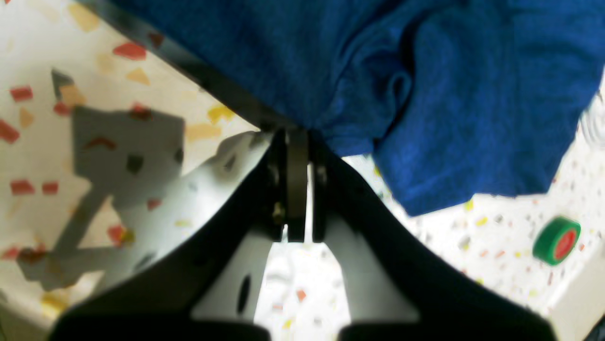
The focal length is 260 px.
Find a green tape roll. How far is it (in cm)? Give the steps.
Location: (556, 239)
Edge pixels: (545, 262), (567, 218)
Size in pixels = √((567 − 545)² + (262 − 218)²) = 49 px
Physical size ≈ 4.9 cm
Depth = focal length × physical size ÷ size in pixels = 260 × 4.9 ÷ 49 = 26.0 cm
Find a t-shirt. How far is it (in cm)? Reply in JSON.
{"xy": [425, 94], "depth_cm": 14.3}
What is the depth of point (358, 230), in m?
0.067
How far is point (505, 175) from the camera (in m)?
0.194
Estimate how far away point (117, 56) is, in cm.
10.9
